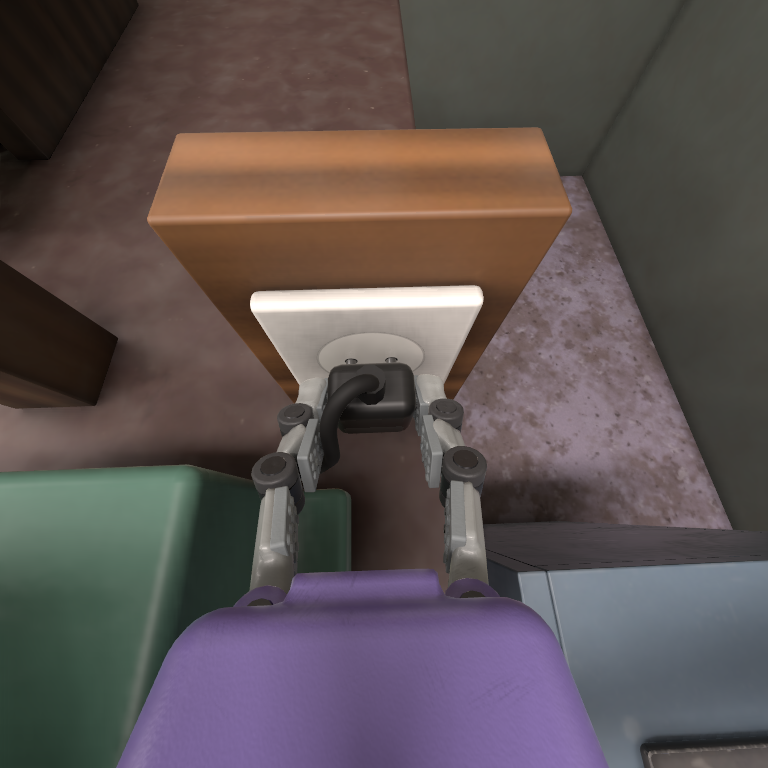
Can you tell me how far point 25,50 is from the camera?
14.75 inches

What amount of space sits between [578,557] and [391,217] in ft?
1.067

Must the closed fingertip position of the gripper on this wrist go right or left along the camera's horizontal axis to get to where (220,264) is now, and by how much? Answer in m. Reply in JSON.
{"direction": "left", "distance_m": 0.048}

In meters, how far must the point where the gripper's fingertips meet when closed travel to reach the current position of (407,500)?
0.142

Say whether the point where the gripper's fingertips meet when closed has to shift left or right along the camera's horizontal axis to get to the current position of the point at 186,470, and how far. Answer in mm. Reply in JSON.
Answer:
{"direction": "left", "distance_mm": 52}

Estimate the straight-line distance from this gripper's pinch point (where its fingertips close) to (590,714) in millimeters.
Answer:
250

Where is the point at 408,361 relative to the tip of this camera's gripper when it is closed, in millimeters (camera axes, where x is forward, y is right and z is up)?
(19, 17, 22)

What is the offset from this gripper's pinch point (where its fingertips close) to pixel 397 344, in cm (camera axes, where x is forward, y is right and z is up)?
(0.3, 1.1, 2.8)

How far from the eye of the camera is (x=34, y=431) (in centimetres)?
26.4

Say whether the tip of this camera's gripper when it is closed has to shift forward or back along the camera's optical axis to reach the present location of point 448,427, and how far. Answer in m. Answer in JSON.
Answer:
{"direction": "back", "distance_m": 0.023}

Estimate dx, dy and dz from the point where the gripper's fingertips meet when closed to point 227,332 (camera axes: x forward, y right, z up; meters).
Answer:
(0.172, -0.148, 0.061)

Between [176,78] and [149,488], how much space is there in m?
0.681

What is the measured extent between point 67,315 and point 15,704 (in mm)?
280

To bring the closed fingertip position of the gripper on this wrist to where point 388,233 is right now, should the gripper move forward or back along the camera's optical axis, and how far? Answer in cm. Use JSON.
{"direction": "back", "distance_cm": 3.9}

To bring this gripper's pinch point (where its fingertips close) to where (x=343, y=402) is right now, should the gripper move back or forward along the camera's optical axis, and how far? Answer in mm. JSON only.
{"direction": "back", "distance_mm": 33}

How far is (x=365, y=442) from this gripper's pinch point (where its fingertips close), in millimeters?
138

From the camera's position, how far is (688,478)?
94.9cm

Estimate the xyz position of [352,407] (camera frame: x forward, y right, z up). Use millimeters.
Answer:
(119, -12, -9)

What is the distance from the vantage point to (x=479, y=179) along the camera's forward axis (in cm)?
9.1

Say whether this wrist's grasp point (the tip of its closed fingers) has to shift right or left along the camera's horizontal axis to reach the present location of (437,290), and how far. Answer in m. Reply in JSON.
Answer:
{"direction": "right", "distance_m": 0.024}
